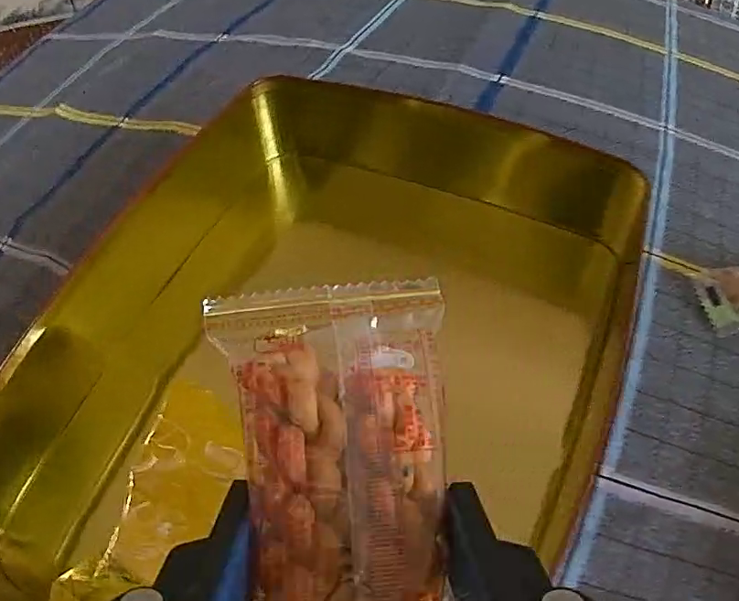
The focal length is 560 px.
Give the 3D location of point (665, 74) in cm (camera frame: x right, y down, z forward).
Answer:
(19.9, -15.6, 32.1)

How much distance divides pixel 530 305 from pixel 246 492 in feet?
0.47

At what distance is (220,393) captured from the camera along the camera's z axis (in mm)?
200

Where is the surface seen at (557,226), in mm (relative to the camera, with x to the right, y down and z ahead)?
(82, -33, 235)

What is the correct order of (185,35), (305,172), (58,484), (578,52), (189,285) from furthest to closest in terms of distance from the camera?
1. (185,35)
2. (578,52)
3. (305,172)
4. (189,285)
5. (58,484)

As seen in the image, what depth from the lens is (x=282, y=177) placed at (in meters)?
0.27

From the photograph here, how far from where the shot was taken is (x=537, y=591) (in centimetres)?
7.7

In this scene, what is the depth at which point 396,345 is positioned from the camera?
124 millimetres

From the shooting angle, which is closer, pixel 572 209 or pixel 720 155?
pixel 572 209

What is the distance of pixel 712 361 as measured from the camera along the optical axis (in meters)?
0.20

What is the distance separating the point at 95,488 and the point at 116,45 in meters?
0.37

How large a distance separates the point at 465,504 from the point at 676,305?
0.527ft

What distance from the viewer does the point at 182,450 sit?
0.560ft

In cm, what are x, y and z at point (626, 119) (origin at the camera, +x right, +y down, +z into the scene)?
(14.8, -10.7, 29.0)

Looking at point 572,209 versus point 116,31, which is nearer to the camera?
point 572,209

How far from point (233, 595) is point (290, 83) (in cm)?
21.1

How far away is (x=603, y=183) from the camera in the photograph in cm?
20.4

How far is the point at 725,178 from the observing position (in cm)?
25.9

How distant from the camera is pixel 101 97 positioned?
0.34 m

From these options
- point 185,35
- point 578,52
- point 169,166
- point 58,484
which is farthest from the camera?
point 185,35

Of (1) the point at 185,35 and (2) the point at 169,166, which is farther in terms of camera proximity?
(1) the point at 185,35

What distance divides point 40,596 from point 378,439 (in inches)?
5.73

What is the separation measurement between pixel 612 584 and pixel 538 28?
13.91 inches
